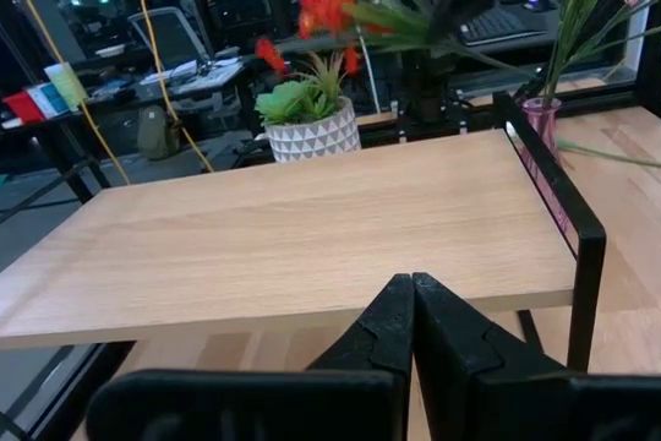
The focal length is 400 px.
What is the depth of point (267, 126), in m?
0.565
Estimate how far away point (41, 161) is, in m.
3.448
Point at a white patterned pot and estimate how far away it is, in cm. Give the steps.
Location: (328, 136)
Opposite edges: (271, 149), (355, 121)
Span in pixels = √((355 - 271)² + (149 - 121)²) = 89 px
Physical span ≈ 12.8 cm
Depth = focal length · physical span / span in pixels = 400 · 12.8 / 89 = 57.5 cm
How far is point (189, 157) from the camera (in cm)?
308.7
